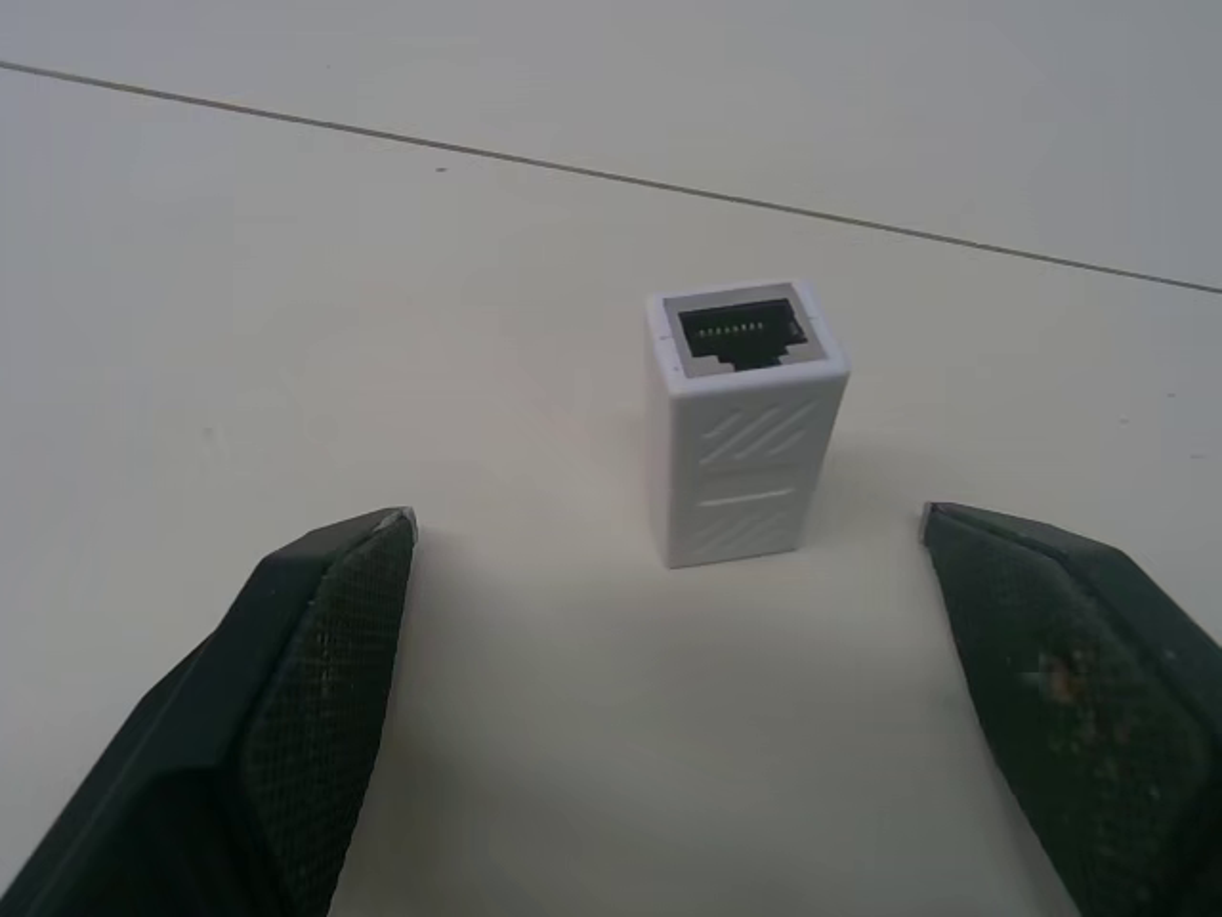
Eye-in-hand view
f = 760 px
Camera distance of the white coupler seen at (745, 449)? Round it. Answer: 9 cm
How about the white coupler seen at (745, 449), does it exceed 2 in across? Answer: no
